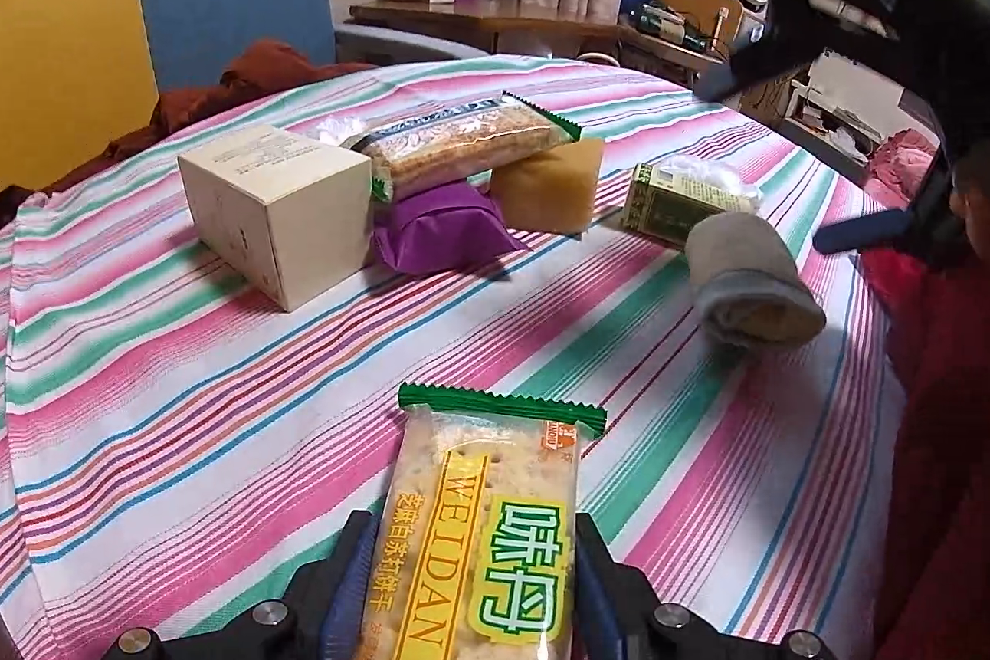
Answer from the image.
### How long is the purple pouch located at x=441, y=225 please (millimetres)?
60 mm or so.

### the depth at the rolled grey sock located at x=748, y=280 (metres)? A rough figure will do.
The depth is 0.16 m.

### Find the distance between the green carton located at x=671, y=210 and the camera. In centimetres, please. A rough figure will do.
About 23 cm from the camera.

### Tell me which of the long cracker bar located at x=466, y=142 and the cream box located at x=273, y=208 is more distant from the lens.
My answer is the long cracker bar.

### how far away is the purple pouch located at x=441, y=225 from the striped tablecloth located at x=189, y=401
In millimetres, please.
They're about 130 mm apart.

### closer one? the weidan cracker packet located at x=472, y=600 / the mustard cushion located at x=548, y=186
The weidan cracker packet is closer to the camera.

